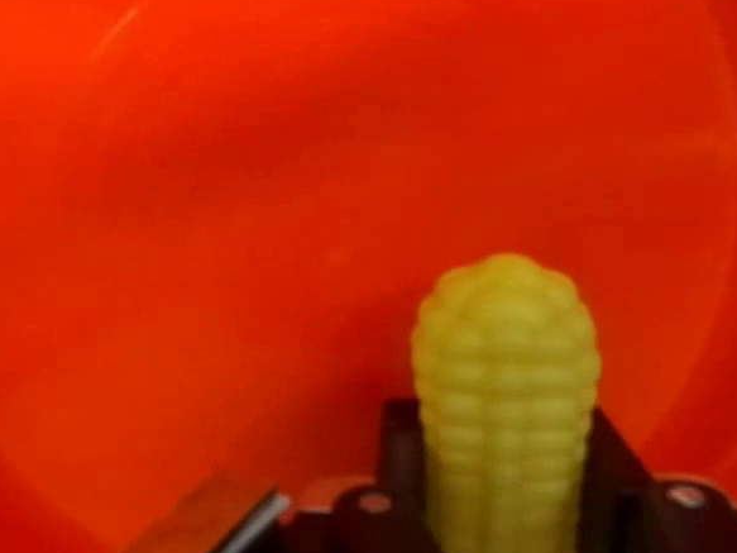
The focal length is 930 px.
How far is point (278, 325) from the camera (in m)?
0.187
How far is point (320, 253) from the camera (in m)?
0.183
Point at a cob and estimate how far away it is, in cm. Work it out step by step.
Location: (506, 353)
Edge pixels: (427, 459), (583, 459)
Size in the image = 583 - 427 = 156 px
Real size ≈ 2.4 cm
Depth = focal length · real size / size in the image = 930 · 2.4 / 156 = 14.3 cm
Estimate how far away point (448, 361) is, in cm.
14.5
